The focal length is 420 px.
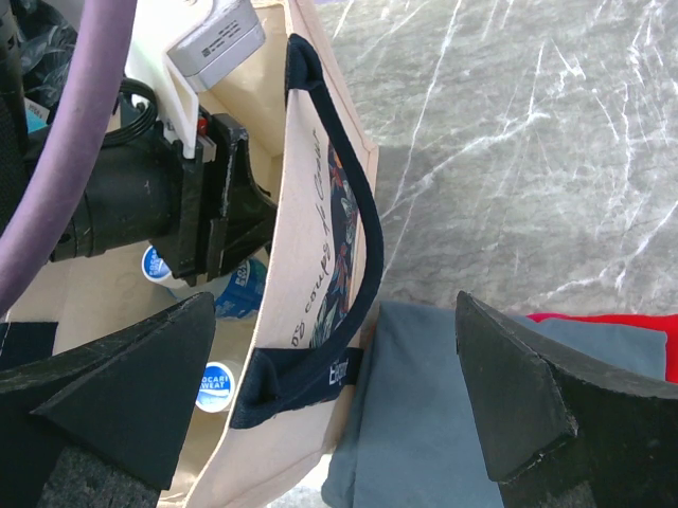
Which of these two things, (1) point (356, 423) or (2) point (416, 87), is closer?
(1) point (356, 423)

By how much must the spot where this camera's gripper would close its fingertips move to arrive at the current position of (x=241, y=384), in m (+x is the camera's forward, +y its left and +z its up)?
(0.043, 0.044, -0.043)

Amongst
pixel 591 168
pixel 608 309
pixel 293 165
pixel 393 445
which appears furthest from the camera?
pixel 591 168

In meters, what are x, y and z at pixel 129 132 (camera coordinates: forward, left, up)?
(0.203, 0.107, 0.058)

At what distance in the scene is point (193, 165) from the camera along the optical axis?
0.652 feet

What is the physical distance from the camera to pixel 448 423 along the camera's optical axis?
13.86 inches

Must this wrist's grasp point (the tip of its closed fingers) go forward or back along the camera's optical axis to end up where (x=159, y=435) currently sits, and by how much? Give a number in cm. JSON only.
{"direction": "back", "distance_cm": 4.1}

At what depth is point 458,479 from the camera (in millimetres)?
338

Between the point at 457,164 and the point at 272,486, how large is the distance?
1.194 feet

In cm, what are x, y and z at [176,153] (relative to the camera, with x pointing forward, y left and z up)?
(19.6, 8.1, 4.6)

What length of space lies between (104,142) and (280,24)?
160 mm

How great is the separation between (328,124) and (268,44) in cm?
9.6

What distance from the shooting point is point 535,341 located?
97 millimetres

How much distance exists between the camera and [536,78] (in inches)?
18.56

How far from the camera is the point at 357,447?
14.95 inches

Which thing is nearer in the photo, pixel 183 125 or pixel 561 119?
pixel 183 125

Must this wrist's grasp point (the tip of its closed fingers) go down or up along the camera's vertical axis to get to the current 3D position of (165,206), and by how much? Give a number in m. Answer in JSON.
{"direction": "up", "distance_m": 0.041}

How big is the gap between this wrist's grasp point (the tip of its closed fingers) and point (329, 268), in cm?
14.5

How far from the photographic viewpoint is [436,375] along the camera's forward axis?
0.37 m

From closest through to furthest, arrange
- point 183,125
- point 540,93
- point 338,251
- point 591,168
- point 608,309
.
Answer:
point 183,125, point 338,251, point 608,309, point 591,168, point 540,93

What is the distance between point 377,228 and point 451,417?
0.570 feet

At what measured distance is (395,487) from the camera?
352 millimetres

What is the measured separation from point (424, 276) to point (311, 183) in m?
0.23

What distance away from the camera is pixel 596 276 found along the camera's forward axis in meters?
0.40

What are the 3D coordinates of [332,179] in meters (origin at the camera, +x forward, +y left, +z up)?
(0.305, 0.011, 0.053)

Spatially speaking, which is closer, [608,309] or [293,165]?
[293,165]
